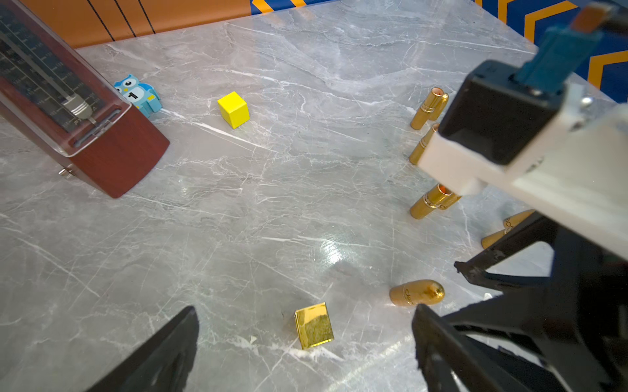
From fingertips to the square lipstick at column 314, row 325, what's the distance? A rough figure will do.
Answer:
Close to 7 centimeters.
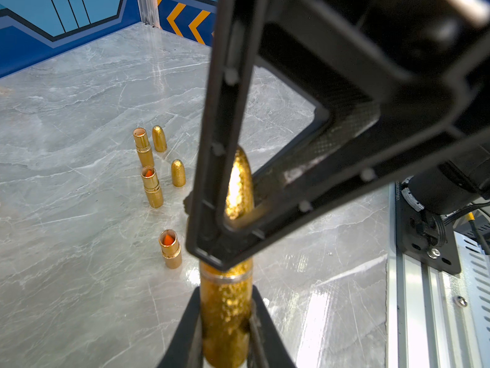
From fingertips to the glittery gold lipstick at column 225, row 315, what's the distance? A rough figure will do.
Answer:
Close to 3 centimeters.
